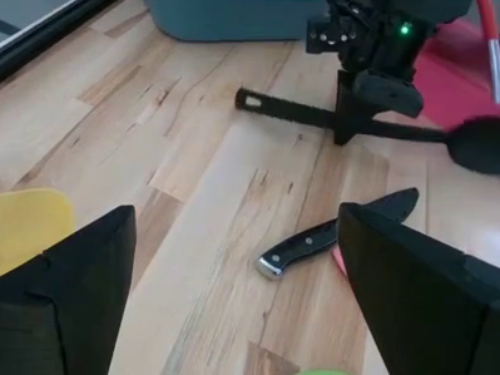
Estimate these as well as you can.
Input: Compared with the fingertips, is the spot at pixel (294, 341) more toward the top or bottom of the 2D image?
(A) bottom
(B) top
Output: (A)
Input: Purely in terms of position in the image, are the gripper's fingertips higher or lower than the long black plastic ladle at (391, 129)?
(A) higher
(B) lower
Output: (B)
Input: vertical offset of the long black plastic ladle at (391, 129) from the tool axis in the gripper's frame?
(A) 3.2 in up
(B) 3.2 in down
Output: (B)
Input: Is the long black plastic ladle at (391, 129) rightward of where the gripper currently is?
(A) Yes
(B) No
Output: (A)
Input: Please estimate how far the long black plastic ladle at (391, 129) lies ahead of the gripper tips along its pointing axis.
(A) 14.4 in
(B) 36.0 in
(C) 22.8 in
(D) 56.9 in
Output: (A)
